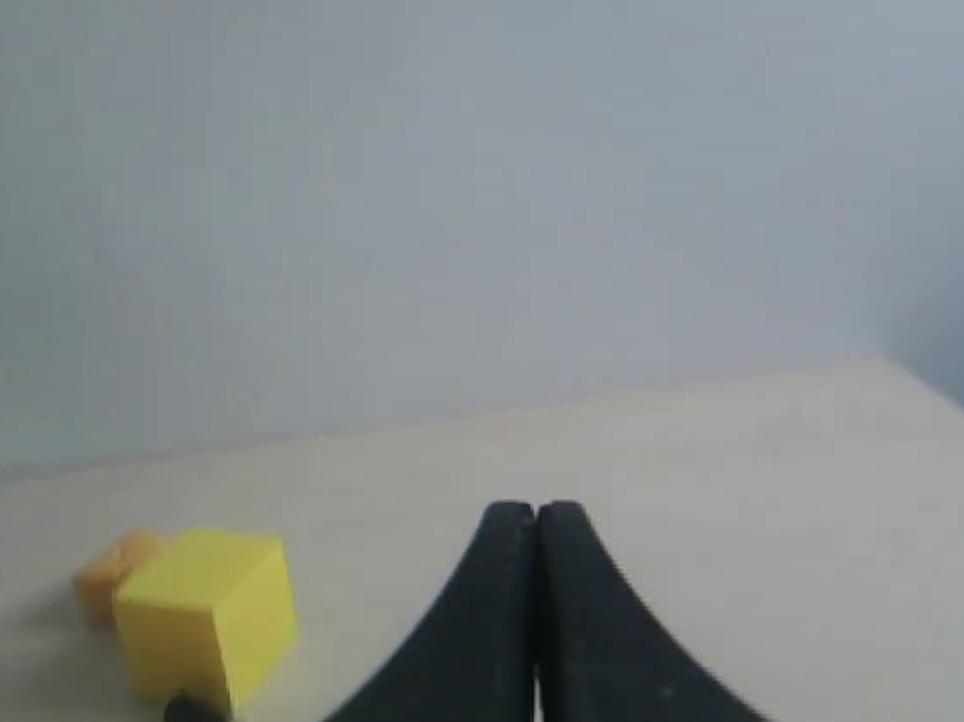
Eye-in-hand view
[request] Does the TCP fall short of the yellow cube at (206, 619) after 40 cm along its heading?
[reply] Nope
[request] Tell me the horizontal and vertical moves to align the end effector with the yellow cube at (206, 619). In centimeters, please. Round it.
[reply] Left by 15 cm, down by 20 cm
